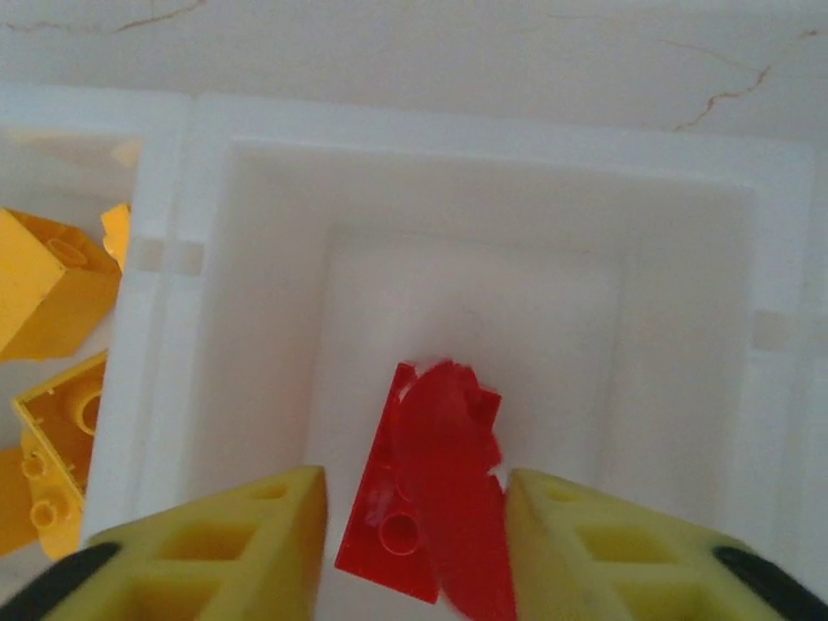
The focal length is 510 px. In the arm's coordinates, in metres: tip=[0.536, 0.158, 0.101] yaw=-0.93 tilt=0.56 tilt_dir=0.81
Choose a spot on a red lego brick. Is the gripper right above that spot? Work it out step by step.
Red lego brick: at (444, 465)
Going straight down, the gripper lands at: (430, 462)
Error right in the picture: about 0.004 m
Error up in the picture: about 0.000 m
Picture right, in the arm's axes = (cos(yaw), sin(yaw)) = (cos(-0.93), sin(-0.93)) = (0.598, -0.802)
Picture up, in the arm's axes = (-sin(yaw), cos(yaw)) = (0.802, 0.598)
Move = error right * picture right + error up * picture up = 0.004 * (0.598, -0.802) + 0.000 * (0.802, 0.598) = (0.002, -0.003) m
New position = tip + move = (0.536, 0.158) + (0.002, -0.003) = (0.538, 0.155) m
Length of the move = sqrt(0.002^2 + (-0.003)^2) = 0.004 m
Lined up (within 0.02 m)? 0.004 < 0.02, so yes
